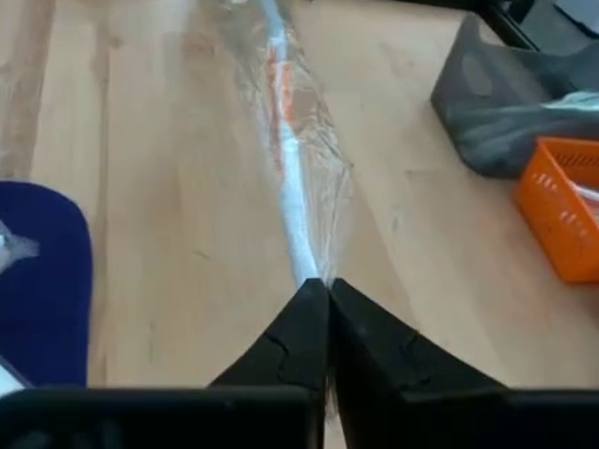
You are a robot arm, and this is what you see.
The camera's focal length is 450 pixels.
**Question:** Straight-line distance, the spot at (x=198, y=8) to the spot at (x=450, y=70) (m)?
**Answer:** Straight-line distance, the spot at (x=198, y=8) to the spot at (x=450, y=70): 0.260 metres.

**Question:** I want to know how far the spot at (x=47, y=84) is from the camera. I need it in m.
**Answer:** Measured from the camera, the spot at (x=47, y=84) is 0.330 metres away.

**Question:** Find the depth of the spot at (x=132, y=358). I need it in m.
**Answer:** Along the camera's viewing axis, the spot at (x=132, y=358) is 0.227 metres out.

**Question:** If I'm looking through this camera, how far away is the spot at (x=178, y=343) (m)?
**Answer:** Looking through the camera, the spot at (x=178, y=343) is about 0.239 metres away.

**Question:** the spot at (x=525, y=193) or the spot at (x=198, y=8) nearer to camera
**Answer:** Depth-wise, of the spot at (x=525, y=193) and the spot at (x=198, y=8), the nearer is the spot at (x=525, y=193).

